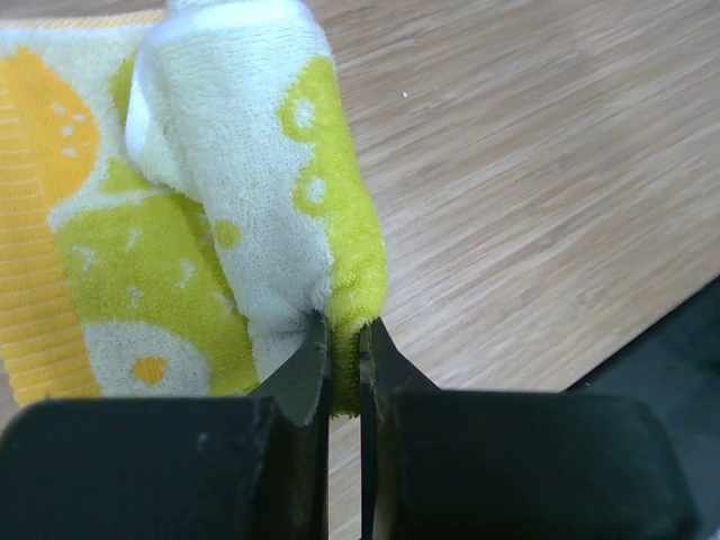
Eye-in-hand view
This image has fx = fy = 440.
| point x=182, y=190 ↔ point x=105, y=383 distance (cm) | 6.3 |
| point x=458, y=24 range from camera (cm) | 18.6 |
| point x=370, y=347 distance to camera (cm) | 11.2 |
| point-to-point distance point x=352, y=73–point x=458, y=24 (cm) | 5.4 |
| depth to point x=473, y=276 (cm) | 18.6 |
